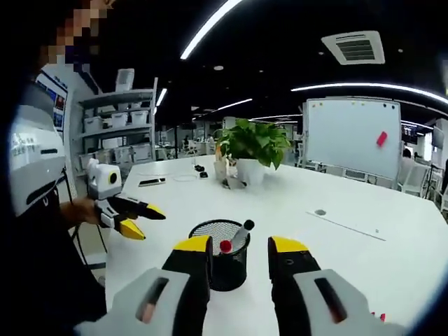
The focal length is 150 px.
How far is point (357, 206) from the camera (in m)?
0.420
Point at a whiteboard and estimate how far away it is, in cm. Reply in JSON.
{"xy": [344, 129], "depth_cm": 96.4}
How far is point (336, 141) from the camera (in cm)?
104.9
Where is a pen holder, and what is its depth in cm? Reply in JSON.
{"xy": [229, 273], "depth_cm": 17.5}
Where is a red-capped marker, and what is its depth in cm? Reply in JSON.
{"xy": [225, 245], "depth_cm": 15.8}
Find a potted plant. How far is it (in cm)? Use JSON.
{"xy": [257, 145], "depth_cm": 65.1}
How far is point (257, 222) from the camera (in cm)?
41.0
